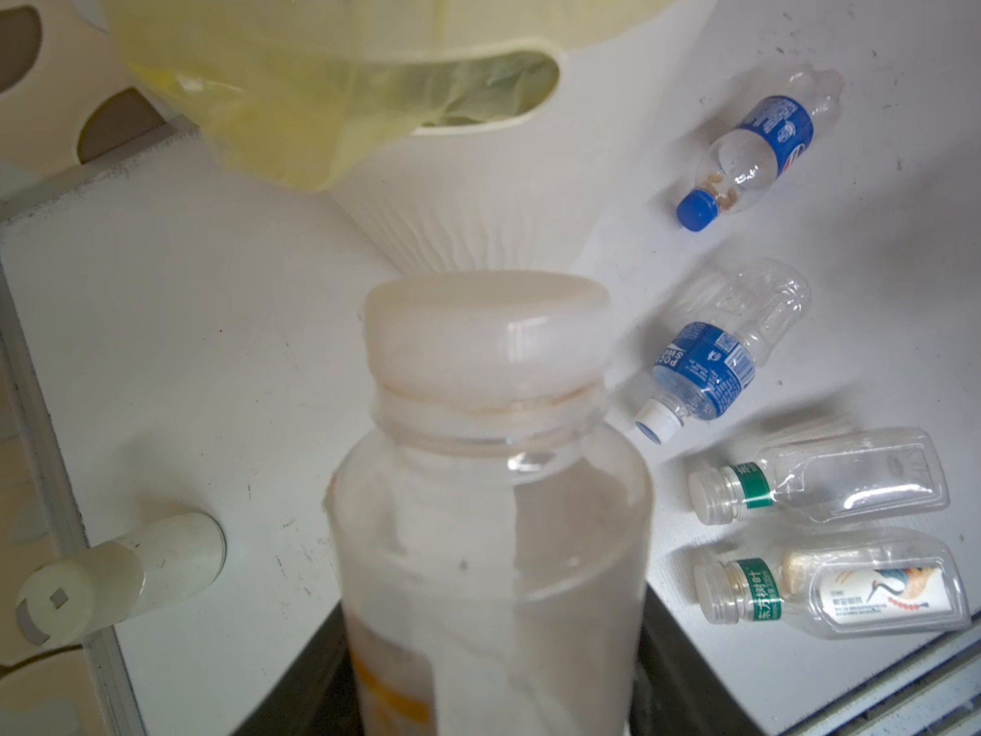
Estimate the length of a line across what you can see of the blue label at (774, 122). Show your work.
Actual span ≈ 5.3 cm
Edges: (758, 103), (800, 153)
Span in the image = √((800 - 758)² + (153 - 103)²) = 65 px
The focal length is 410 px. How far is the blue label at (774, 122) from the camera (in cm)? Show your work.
Distance from the camera = focal length · actual span / span in the image = 410 · 5.3 / 65 = 33.4 cm
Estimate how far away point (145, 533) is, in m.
0.303
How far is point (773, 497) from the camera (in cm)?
30.8
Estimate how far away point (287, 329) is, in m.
0.384
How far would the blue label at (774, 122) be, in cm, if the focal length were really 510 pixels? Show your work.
Distance from the camera = focal length · actual span / span in the image = 510 · 5.3 / 65 = 41.6 cm
